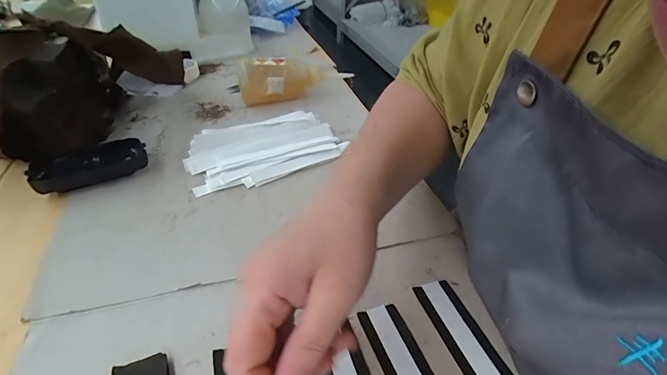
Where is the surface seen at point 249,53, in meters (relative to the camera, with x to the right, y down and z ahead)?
(-0.169, -0.270, 0.787)

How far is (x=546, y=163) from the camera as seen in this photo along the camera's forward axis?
217 millimetres

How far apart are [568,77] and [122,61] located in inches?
21.81

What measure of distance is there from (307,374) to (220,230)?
8.46 inches

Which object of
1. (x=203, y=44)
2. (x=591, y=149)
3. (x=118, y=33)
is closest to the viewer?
(x=591, y=149)

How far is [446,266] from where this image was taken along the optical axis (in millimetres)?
338

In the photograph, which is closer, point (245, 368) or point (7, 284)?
point (245, 368)

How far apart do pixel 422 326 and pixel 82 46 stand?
19.86 inches

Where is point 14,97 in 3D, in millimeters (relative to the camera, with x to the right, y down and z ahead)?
(-301, -86, 369)

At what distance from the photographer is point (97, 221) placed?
373mm

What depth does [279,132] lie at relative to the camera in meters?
0.484

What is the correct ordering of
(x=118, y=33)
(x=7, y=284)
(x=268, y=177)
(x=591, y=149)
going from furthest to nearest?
1. (x=118, y=33)
2. (x=268, y=177)
3. (x=7, y=284)
4. (x=591, y=149)

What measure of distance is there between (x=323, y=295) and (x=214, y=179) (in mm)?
275

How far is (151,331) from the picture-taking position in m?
0.284

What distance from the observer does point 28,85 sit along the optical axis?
15.30 inches

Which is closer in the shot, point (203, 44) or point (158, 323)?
point (158, 323)

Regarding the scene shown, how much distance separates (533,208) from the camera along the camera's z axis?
222 millimetres

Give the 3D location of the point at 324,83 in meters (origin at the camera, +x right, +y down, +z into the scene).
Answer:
(-0.014, -0.167, 0.628)

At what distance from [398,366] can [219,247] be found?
0.597 ft

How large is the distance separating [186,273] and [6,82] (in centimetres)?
25.3

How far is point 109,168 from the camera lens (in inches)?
16.60

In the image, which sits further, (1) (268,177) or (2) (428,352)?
(1) (268,177)

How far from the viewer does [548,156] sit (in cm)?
21.6
